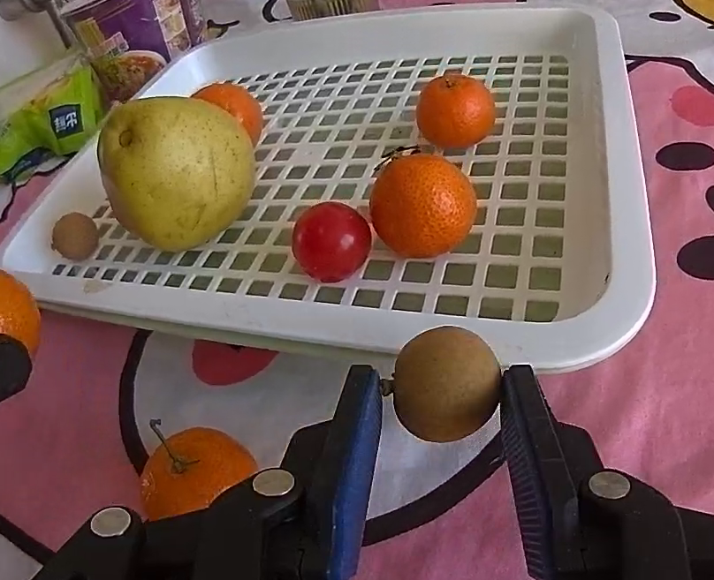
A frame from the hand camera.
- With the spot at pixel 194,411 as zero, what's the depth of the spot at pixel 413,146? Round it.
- 6 centimeters behind.
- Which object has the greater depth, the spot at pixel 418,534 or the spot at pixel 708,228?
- That's the spot at pixel 708,228.
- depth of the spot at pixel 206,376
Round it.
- 21 centimeters or so.
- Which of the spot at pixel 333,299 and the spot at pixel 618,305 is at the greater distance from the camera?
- Farther: the spot at pixel 333,299
